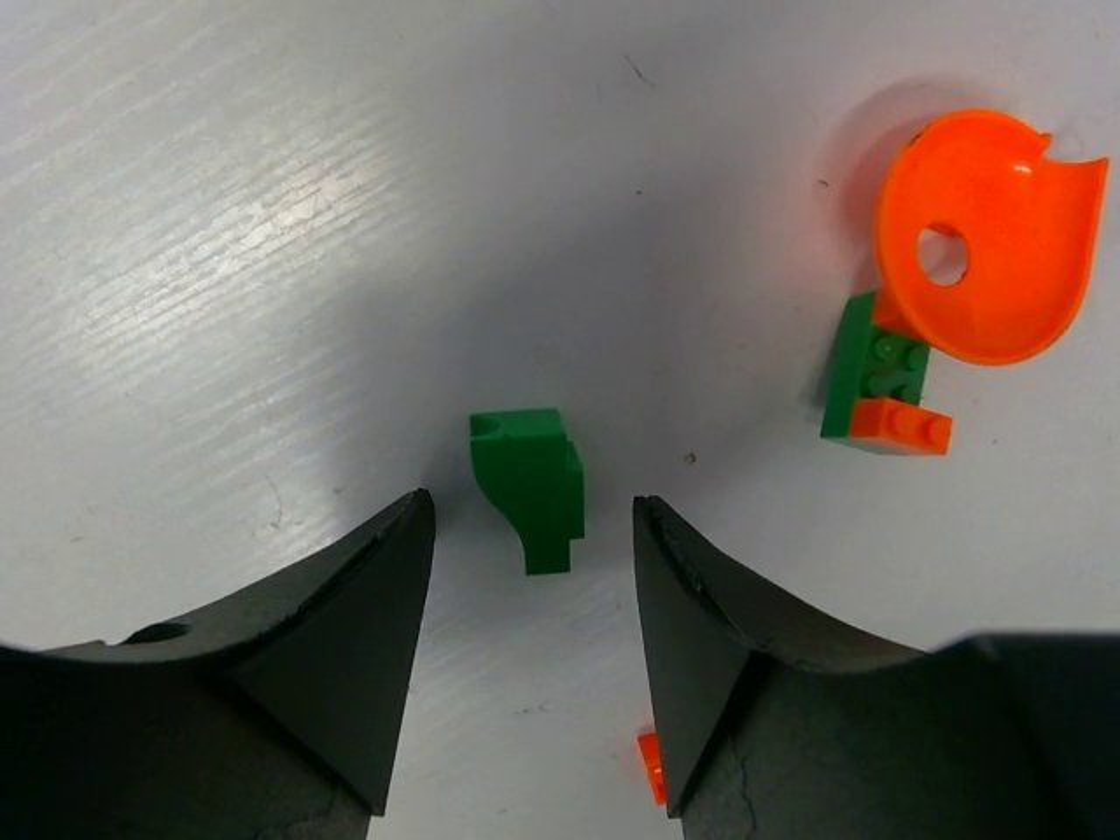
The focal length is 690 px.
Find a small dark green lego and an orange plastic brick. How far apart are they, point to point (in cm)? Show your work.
Small dark green lego: pixel (527, 464), depth: about 13.6 cm
Orange plastic brick: pixel (973, 179), depth: about 12.6 cm
Offset in the image plane: about 9.9 cm
Depth offset = 13.6 - 12.6 = 1.0 cm
Distance = sqrt(offset in the image plane^2 + depth offset^2) = sqrt(9.9^2 + 1.0^2) = 10.0 cm
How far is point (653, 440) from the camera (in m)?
0.153
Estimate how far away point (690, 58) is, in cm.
12.8
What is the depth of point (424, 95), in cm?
12.4
